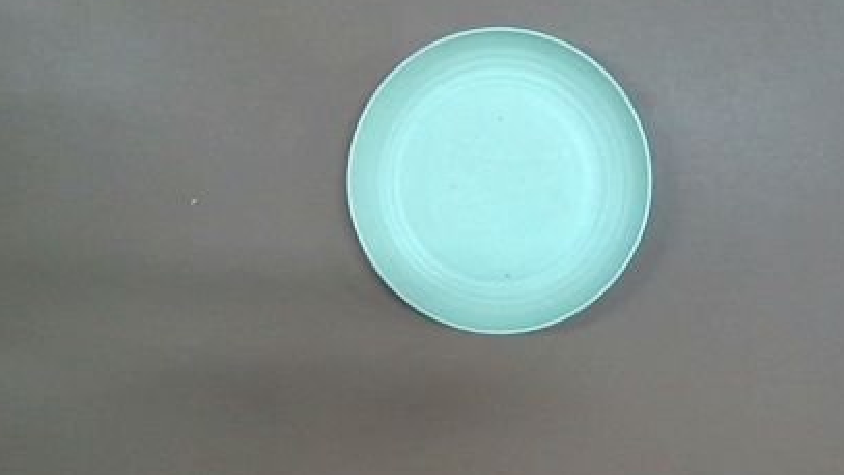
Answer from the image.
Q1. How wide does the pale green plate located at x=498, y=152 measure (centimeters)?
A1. 22.4 cm

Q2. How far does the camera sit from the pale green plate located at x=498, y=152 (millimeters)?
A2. 612 mm

